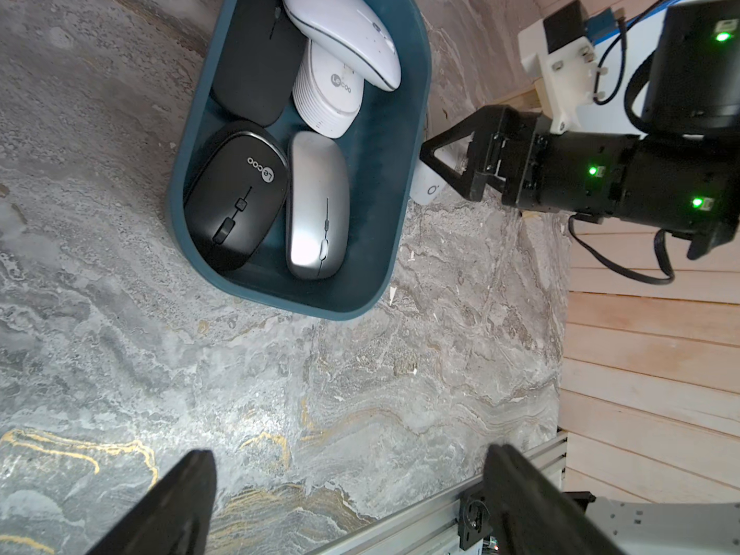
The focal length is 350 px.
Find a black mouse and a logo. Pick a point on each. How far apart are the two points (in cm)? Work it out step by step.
Black mouse: pixel (235, 196), depth ≈ 22.3 cm
Logo: pixel (267, 170), depth ≈ 23.4 cm
Offset across the image ≈ 2.5 cm
Depth offset = 23.4 - 22.3 = 1.1 cm
Straight-line distance = √(offset across the image² + depth offset²) = √(2.5² + 1.1²) = 2.7 cm
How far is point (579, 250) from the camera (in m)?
0.764
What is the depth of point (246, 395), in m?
0.263
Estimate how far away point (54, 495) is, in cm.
19.2
